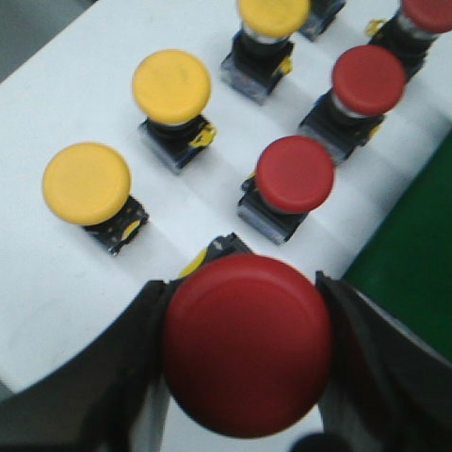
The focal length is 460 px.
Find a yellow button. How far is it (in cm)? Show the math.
Pixel: (86, 178)
Edge pixels: (56, 214), (117, 153)
Apparent span = sqrt((117 - 56)**2 + (214 - 153)**2) = 86 px
Actual span ~ 3.8 cm
Depth = focal length * actual span / apparent span = 460 * 3.8 / 86 = 20.3 cm
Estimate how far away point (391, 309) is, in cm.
21.0
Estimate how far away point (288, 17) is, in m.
0.237
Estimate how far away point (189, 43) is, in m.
0.316
